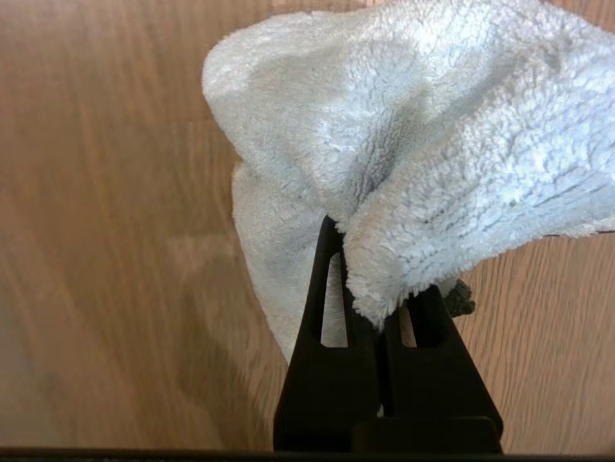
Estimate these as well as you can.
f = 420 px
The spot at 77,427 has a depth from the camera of 40 cm.
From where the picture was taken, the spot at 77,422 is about 40 cm away.
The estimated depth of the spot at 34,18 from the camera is 26 cm.
